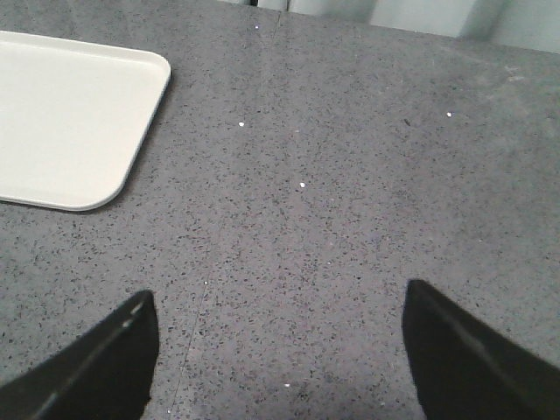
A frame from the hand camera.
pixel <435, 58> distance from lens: 55 cm
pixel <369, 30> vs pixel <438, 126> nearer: pixel <438, 126>
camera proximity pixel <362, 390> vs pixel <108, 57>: pixel <362, 390>
